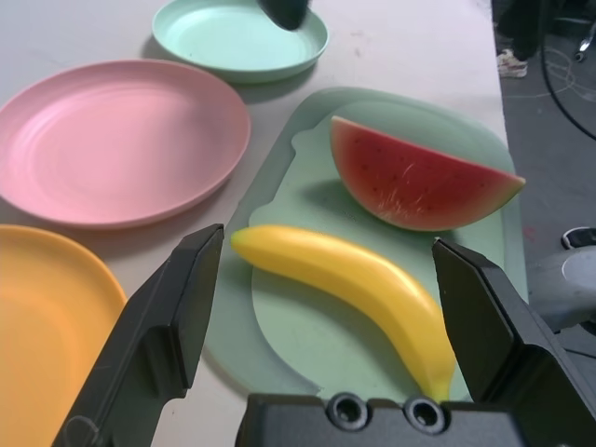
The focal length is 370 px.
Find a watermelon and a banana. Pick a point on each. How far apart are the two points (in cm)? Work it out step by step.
Watermelon: pixel (419, 188), depth ≈ 27.0 cm
Banana: pixel (350, 272), depth ≈ 23.5 cm
Gap across the image ≈ 8.0 cm
Depth gap = 27.0 - 23.5 = 3.5 cm
Total distance = √(gap across the image² + depth gap²) = √(8.0² + 3.5²) = 8.7 cm
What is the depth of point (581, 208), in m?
1.442
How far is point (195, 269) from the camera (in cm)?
9.5
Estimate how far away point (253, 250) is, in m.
0.241
